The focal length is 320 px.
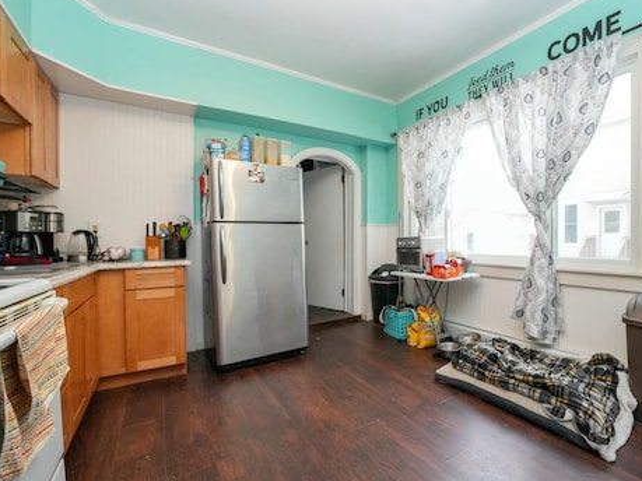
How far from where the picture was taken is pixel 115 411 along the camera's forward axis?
7.12 ft

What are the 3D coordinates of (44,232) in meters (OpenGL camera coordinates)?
(-1.86, 0.05, -2.54)

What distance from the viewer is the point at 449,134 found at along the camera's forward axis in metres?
3.12

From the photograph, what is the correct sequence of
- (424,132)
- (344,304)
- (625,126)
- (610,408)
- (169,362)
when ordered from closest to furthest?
(610,408) → (625,126) → (169,362) → (424,132) → (344,304)

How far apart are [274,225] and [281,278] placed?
1.53ft

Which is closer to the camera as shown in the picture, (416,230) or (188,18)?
(188,18)

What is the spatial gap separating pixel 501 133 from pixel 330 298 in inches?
117

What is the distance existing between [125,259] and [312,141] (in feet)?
7.29

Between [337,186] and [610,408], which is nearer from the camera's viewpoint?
[610,408]

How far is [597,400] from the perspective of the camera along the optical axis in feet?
4.94

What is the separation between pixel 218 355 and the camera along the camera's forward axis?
8.77ft

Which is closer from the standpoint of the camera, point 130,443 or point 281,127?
point 130,443

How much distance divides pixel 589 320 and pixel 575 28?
2.13 meters

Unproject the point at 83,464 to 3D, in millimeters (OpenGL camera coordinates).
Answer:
(-1075, -1048, -1671)

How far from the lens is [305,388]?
2302 millimetres

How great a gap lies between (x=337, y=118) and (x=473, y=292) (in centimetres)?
237

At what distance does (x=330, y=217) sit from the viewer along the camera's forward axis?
4.55 metres

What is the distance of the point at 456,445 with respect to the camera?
153 centimetres

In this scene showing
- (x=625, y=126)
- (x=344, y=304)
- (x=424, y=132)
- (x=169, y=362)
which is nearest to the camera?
(x=625, y=126)

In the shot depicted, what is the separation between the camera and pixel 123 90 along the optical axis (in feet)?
9.25

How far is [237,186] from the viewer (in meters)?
2.73

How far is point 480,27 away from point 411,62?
0.72 metres

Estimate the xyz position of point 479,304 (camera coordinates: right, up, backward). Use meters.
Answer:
(1.54, -0.61, -2.88)
